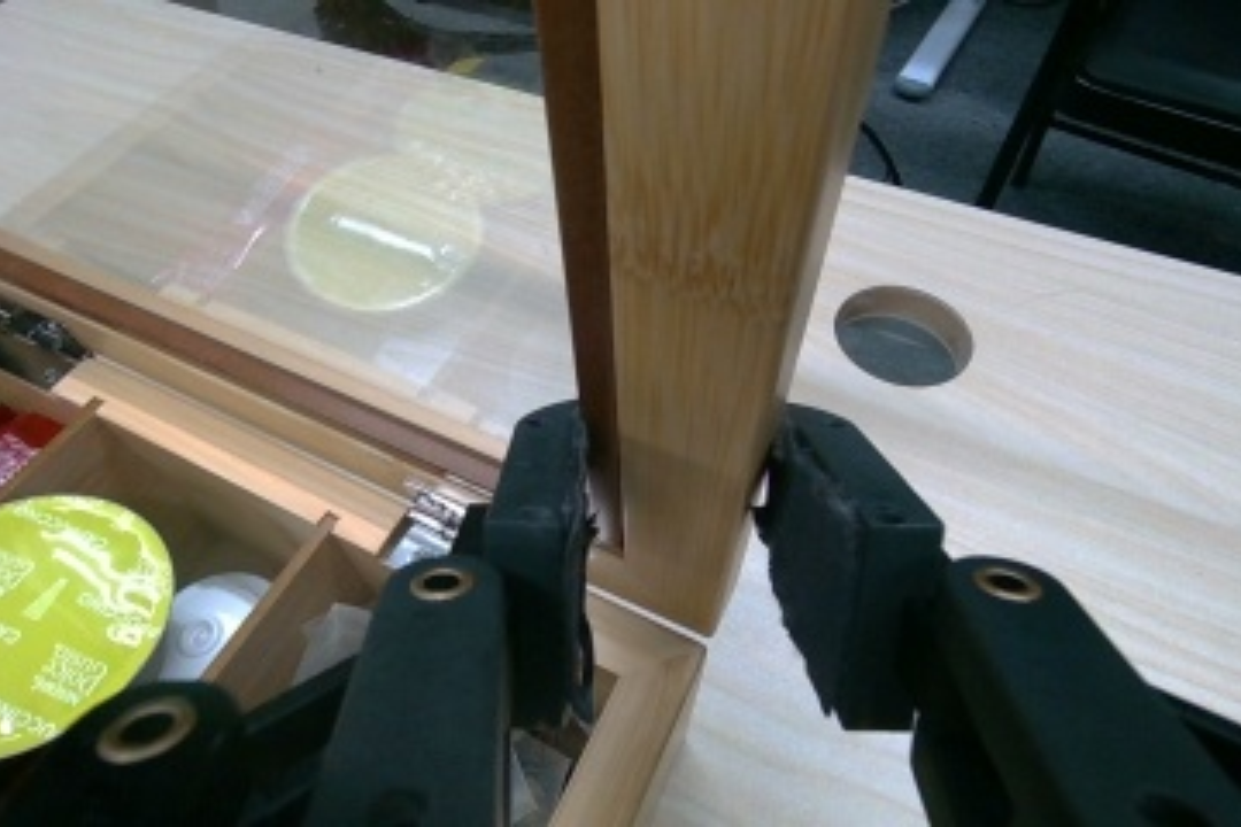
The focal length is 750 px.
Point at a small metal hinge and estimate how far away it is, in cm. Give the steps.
Position in the image: (18, 335)
Edges: (11, 373), (40, 314)
Span in pixels = √((40 − 11)² + (373 − 314)²) = 66 px
Physical span ≈ 1.6 cm
Depth = focal length × physical span / span in pixels = 750 × 1.6 / 66 = 18.2 cm
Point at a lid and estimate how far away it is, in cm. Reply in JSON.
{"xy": [267, 194], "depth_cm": 33.4}
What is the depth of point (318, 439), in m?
0.161
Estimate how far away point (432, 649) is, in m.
0.060
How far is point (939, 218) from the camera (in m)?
0.316
